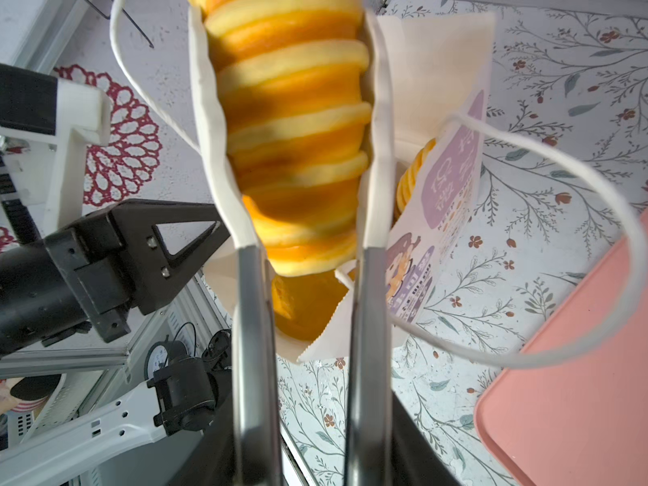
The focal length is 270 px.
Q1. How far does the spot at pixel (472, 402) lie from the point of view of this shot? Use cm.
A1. 33.1

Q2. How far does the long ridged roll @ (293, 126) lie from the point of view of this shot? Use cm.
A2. 8.7

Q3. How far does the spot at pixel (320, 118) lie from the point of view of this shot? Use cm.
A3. 8.6

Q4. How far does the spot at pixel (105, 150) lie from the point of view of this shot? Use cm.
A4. 43.1

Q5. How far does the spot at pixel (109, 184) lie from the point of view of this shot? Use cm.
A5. 46.2

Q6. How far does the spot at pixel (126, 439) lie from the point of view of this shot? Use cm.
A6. 32.3

